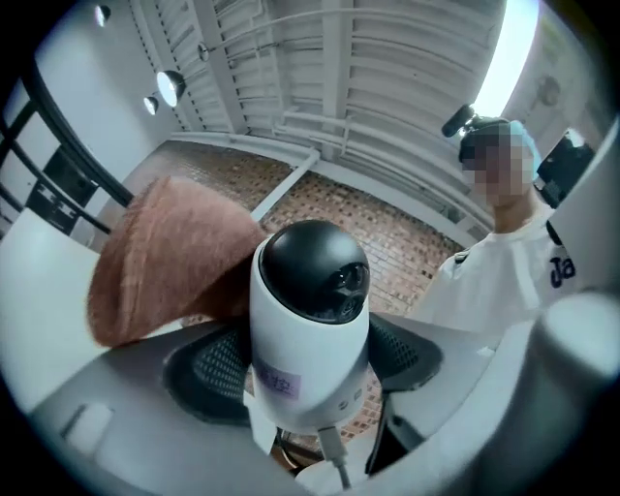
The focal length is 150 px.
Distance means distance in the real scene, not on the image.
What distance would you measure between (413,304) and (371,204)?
1.01m

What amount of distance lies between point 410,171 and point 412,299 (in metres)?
1.24

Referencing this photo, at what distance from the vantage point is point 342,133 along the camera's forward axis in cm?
141.2

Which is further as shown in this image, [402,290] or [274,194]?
[274,194]

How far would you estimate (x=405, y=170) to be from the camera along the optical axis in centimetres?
125.1

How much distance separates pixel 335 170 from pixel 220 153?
195.6cm

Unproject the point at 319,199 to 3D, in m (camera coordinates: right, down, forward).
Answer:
(0.104, -0.463, 1.461)

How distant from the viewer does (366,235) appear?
4.157 ft

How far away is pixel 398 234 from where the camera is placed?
1.26 meters

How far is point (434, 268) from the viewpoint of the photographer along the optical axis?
110.5 centimetres

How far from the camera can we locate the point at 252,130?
2.26 meters

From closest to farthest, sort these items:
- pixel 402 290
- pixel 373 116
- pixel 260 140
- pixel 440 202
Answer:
pixel 402 290
pixel 373 116
pixel 440 202
pixel 260 140

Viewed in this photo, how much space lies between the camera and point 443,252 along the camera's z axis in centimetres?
116.4

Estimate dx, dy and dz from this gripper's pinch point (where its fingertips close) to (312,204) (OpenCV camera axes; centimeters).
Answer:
(2.5, -44.6, 132.2)

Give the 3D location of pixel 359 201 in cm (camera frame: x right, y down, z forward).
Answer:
(52.5, -44.7, 143.6)

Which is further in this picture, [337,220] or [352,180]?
[352,180]

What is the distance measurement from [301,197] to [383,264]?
3.349 feet

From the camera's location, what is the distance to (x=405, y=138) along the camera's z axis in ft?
4.07

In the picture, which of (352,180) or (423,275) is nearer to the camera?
(423,275)

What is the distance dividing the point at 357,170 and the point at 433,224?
1208 mm

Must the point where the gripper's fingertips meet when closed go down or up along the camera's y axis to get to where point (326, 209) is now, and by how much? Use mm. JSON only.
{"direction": "up", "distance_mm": 390}

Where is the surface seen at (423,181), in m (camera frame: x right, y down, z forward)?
(1.172, -0.640, 1.204)

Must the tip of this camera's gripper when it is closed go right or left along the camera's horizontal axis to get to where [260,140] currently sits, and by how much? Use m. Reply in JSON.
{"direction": "left", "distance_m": 0.706}

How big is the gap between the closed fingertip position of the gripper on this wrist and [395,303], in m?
1.20

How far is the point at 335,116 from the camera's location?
1207 mm

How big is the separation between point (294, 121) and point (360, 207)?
152.4cm

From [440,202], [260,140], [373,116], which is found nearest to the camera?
[373,116]
